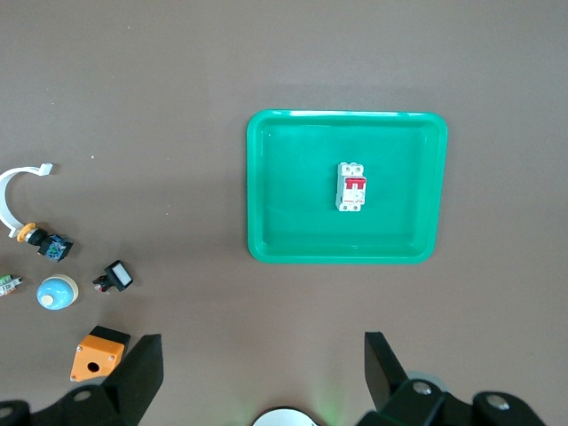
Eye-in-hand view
(1) What distance is the spot at 347,23 from the camera at (inches)? A rough figure will do. Digits only.
Solution: 21
(2) Checking: how far is the spot at 465,315 from my camera right now (inches)? A rough figure will do. Digits only.
Solution: 26
(3) Estimate the distance between the camera and the spot at 163,255. Measure in inches. A rough figure will do. Digits only.
Solution: 25
(4) how far past the spot at 406,52 is the spot at 337,319, depth-wise
Measure in inches. A rough figure will do. Digits only.
Solution: 4
(5) Along the viewing direction, how far away is the spot at 211,384 (inches)? A rough figure will do. Digits only.
Solution: 28
(6) What's the camera depth reading for the spot at 450,19 (inches)? A rough figure will do. Digits only.
Solution: 21
